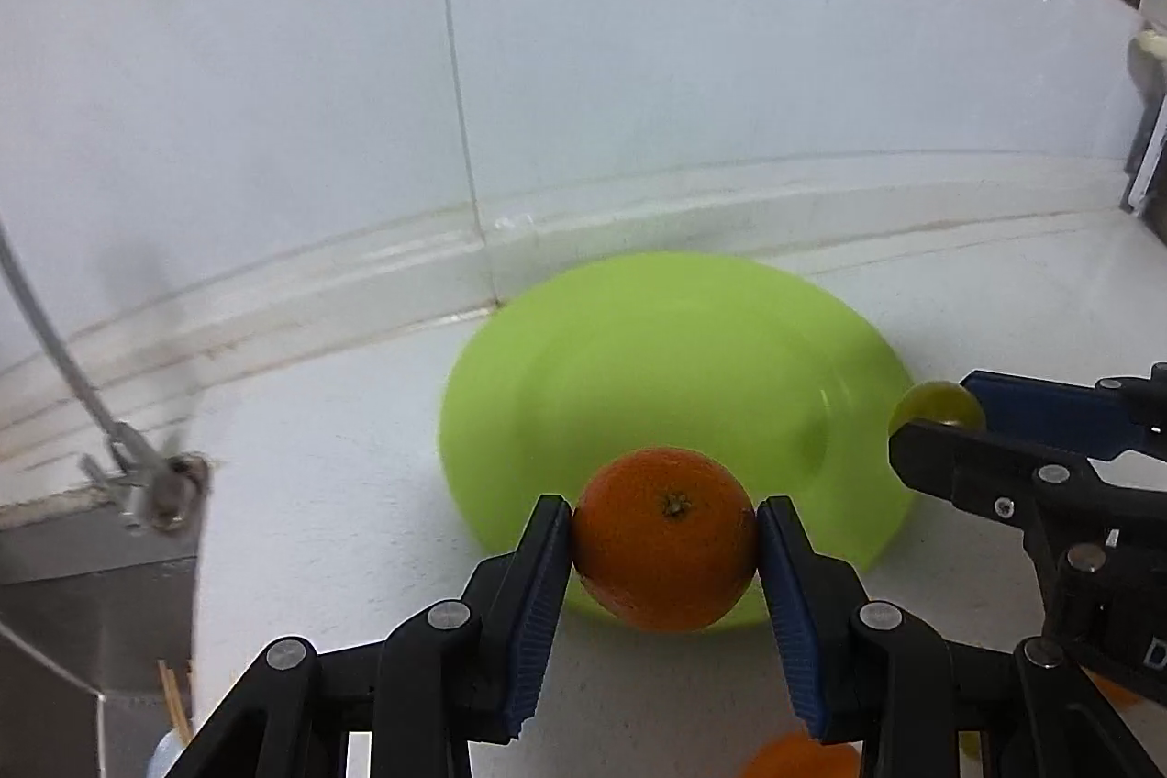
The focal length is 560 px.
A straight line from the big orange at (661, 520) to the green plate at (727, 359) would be 19.3 centimetres long.
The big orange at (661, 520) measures 3.6 centimetres across.
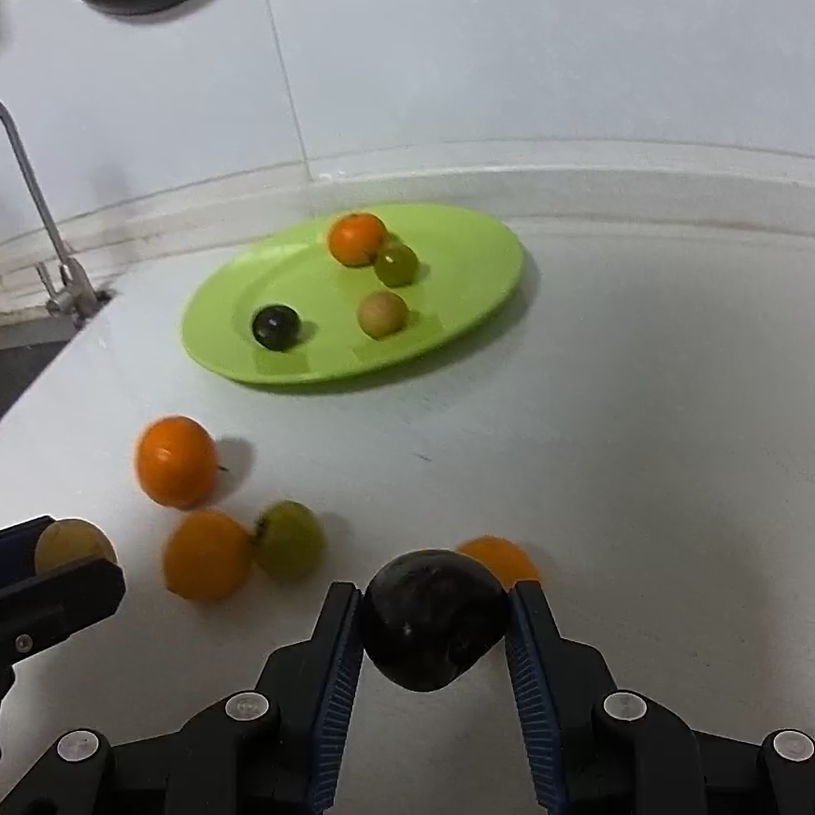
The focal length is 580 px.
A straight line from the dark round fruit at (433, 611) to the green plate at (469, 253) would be 30.1 centimetres long.
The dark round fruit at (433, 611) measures 2.8 centimetres across.
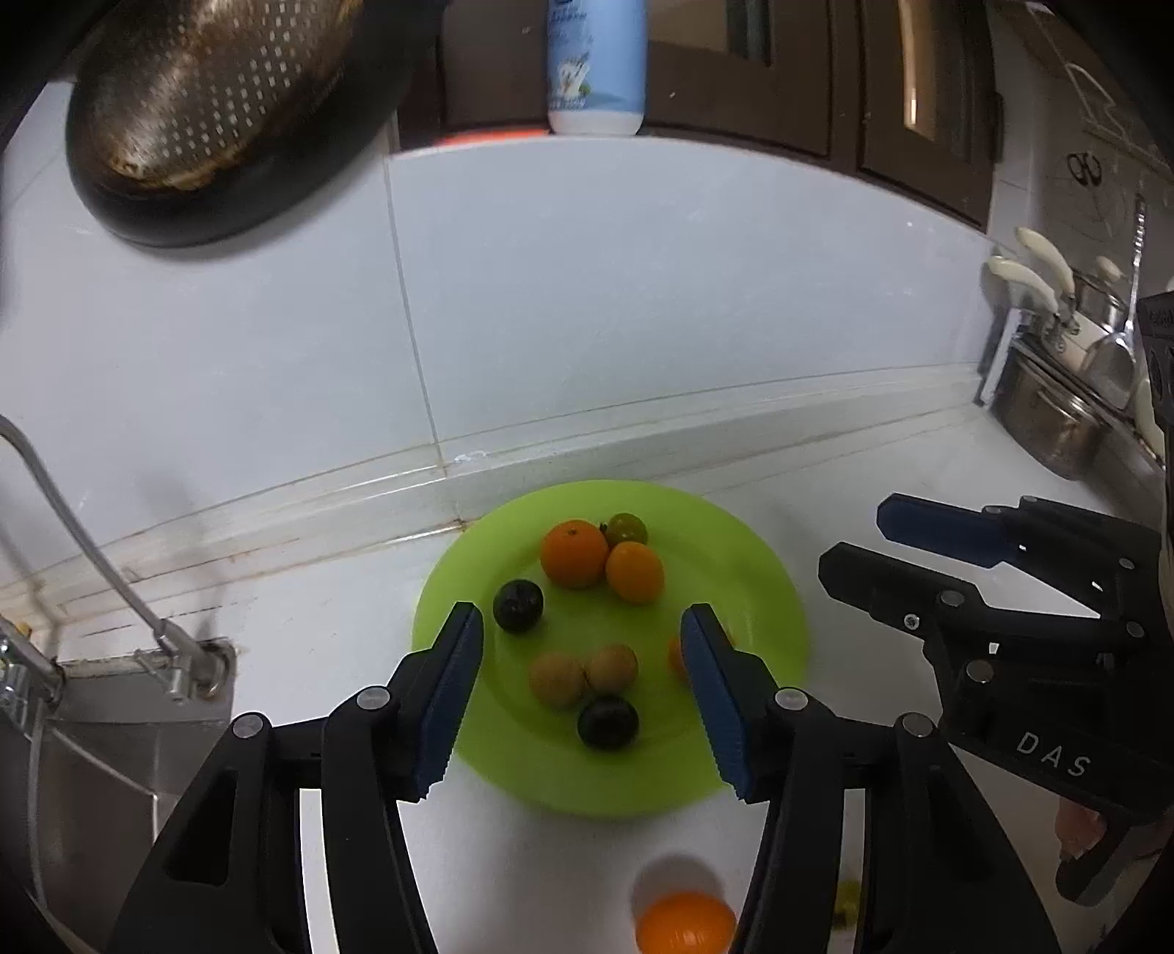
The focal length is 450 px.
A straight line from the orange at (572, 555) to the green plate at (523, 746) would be 11.0 centimetres long.
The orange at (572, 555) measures 3.8 centimetres across.
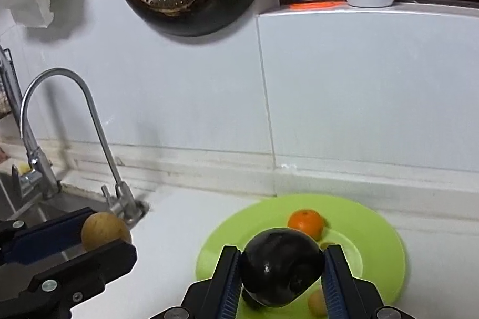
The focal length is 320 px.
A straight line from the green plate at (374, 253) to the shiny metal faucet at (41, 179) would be 63.4 centimetres long.
